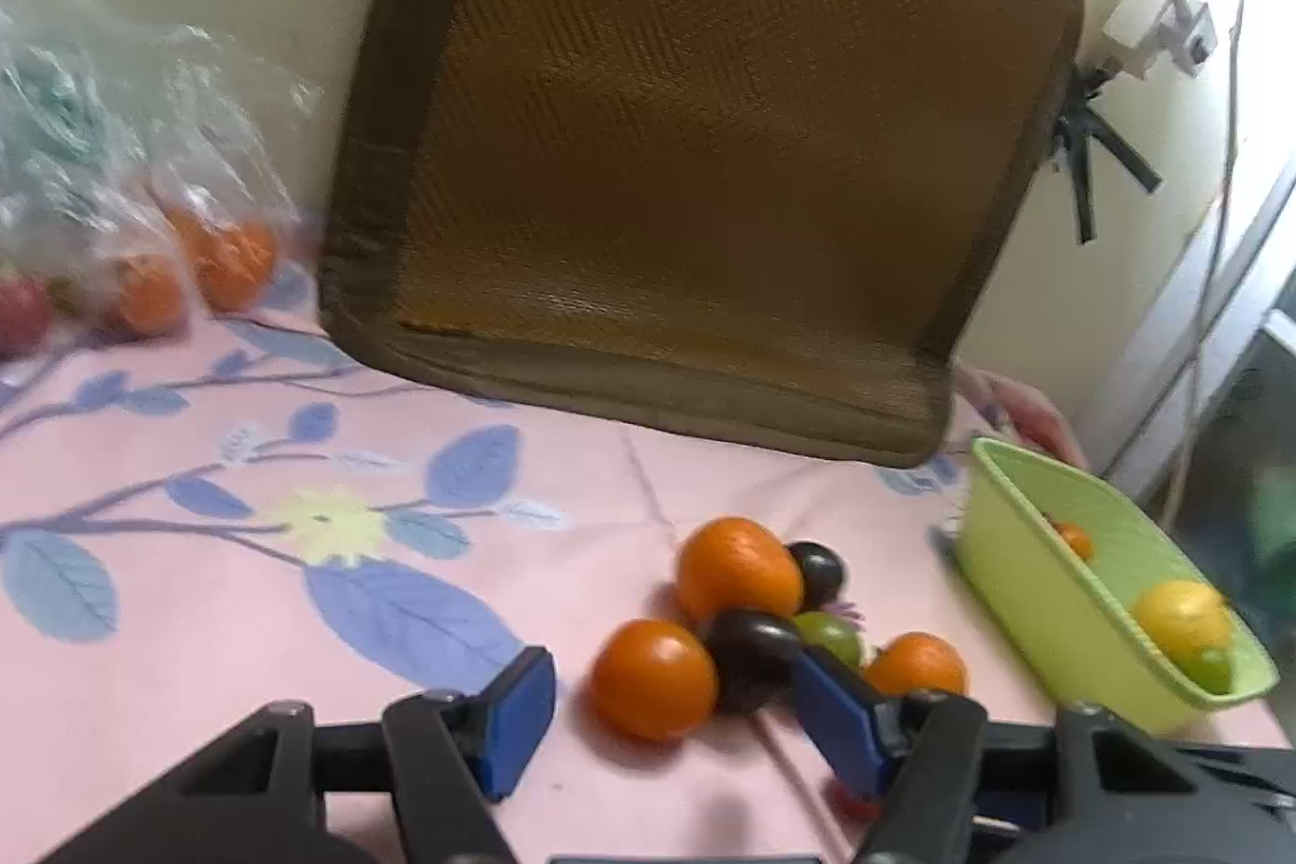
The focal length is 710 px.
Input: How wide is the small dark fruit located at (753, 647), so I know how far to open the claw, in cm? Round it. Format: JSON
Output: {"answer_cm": 2}
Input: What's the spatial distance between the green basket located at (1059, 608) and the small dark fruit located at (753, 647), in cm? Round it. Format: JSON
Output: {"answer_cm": 16}
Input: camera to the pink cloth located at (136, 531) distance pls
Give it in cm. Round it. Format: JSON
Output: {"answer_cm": 14}
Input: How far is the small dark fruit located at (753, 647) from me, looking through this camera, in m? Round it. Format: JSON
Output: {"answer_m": 0.17}
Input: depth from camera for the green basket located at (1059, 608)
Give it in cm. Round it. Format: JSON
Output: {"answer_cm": 25}
